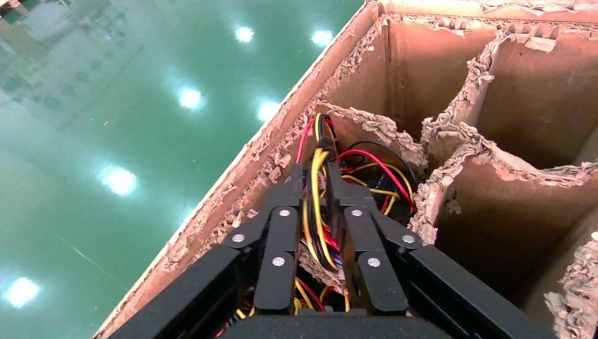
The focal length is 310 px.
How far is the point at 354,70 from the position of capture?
0.752ft

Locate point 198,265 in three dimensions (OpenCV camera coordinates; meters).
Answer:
(-0.030, 0.028, 0.093)

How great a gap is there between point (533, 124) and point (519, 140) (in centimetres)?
2.1

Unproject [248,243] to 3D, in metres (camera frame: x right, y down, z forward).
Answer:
(-0.017, 0.024, 0.104)

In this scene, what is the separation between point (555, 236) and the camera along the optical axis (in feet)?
0.59

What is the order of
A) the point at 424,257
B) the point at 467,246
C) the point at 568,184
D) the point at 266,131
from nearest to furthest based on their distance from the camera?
the point at 424,257 → the point at 568,184 → the point at 266,131 → the point at 467,246

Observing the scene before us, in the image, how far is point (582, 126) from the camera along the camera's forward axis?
0.22 m

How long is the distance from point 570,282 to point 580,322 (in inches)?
0.57

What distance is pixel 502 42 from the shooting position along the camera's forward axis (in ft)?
0.65

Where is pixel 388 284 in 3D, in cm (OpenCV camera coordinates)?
(2.5, 3.1, 8.6)

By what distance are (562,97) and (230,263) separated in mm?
250

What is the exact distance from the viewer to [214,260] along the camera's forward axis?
0.311 feet

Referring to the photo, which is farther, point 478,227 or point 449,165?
point 478,227

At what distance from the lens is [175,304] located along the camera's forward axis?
0.259 feet

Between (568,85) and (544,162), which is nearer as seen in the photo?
(568,85)

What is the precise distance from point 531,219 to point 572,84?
0.332 feet

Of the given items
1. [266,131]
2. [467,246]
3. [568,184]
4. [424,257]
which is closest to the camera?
[424,257]

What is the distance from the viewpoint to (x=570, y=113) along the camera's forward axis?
218 mm

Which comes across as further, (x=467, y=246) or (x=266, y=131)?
(x=467, y=246)

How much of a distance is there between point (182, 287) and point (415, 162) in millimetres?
147

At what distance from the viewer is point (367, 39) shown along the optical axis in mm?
237

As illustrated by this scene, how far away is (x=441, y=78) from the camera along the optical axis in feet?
0.84

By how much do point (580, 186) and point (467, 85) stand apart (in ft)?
0.26
